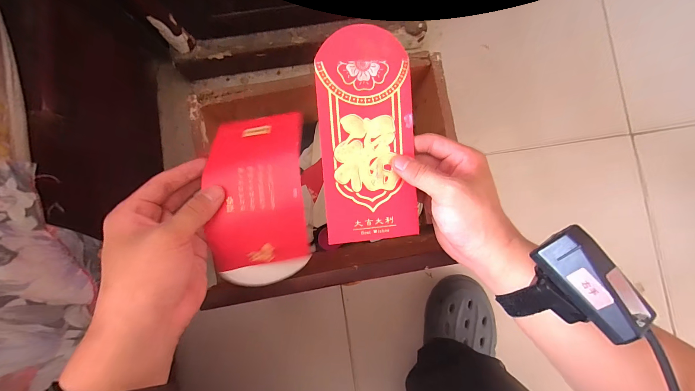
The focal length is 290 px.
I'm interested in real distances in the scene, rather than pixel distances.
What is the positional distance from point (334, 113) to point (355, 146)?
0.035 m

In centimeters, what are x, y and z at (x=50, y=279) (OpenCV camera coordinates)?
(-26.0, 7.3, 25.6)

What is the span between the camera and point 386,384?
0.563 m

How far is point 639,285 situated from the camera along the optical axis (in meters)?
0.561

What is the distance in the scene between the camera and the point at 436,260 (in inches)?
13.21

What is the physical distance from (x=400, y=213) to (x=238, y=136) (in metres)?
0.174

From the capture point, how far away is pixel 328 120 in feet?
0.867

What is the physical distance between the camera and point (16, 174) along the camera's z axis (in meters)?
0.266

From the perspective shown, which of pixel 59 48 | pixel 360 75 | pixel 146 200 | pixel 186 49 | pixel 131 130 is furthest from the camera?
pixel 131 130

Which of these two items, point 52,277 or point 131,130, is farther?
point 131,130

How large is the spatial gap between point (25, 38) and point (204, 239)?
0.314 m

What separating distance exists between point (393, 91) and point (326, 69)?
0.212ft

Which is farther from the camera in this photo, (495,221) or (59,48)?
(59,48)

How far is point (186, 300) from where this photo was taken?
0.744 ft

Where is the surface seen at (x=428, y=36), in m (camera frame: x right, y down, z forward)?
(0.160, -0.315, 0.580)

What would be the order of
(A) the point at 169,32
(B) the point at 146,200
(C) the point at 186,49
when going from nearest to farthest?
(B) the point at 146,200 → (A) the point at 169,32 → (C) the point at 186,49

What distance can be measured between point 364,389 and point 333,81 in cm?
54.4

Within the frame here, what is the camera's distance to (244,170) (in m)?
0.259

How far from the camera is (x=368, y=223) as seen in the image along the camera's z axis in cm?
27.5

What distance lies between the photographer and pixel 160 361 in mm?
211

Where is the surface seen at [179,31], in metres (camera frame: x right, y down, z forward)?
(-0.266, -0.259, 0.463)

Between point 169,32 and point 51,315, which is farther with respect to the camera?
point 169,32

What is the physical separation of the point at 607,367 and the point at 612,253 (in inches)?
22.40
